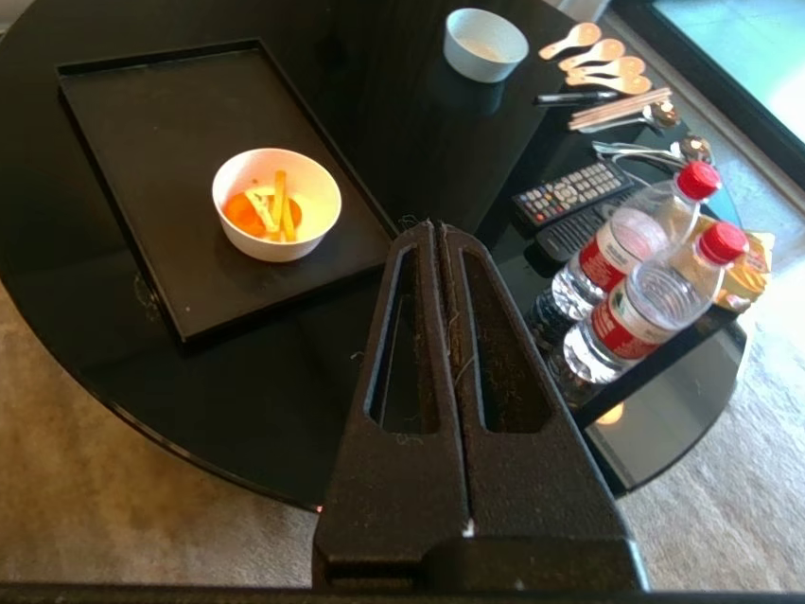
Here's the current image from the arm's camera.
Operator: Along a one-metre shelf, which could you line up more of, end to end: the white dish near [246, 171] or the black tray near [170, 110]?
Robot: the white dish
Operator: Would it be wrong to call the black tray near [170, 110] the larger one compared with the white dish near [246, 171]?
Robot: no
